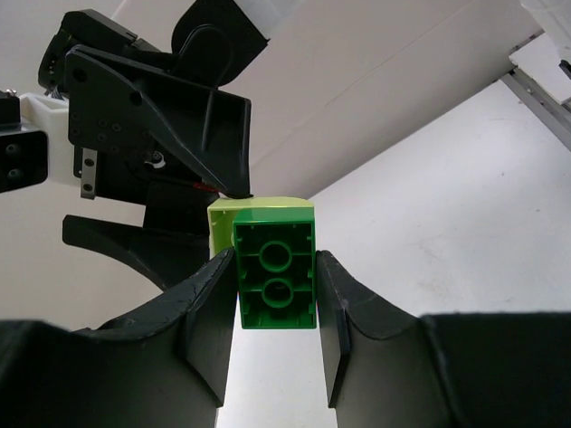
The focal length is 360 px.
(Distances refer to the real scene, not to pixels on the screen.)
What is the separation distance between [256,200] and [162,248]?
11.1 centimetres

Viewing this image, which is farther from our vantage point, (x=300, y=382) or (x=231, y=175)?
(x=300, y=382)

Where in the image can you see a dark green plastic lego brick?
[276, 286]

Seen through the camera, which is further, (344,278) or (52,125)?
(52,125)

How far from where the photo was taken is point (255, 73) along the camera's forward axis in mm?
730

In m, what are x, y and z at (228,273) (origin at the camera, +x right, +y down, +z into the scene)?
(-0.020, 0.021, 0.127)

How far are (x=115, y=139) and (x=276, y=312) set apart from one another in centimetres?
14.9

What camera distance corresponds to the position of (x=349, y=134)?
2.661 feet

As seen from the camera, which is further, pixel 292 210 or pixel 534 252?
pixel 534 252

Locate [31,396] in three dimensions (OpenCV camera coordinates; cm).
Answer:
(-2.7, 1.9, 3.7)

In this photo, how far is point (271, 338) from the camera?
0.68m

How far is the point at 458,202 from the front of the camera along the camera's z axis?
0.57 m

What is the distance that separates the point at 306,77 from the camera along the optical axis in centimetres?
72.9

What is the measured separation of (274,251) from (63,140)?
176 millimetres

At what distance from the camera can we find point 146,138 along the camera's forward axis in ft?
0.71

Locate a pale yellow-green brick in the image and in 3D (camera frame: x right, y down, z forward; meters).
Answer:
(254, 204), at (-0.013, -0.004, 0.153)

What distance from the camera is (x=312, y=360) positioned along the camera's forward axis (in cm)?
58.1

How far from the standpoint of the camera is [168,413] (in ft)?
0.23

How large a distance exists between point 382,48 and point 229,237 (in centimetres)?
65.3
